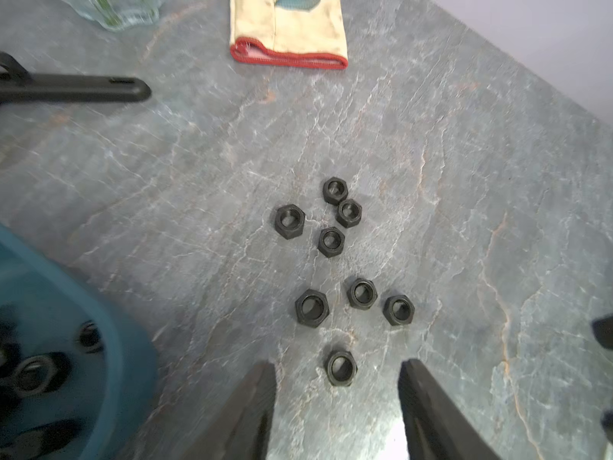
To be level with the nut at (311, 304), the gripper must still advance 9 centimeters.
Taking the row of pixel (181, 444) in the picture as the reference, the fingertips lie above it.
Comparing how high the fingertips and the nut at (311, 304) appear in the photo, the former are lower.
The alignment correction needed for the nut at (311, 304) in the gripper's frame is 2 centimeters left and 5 centimeters down.
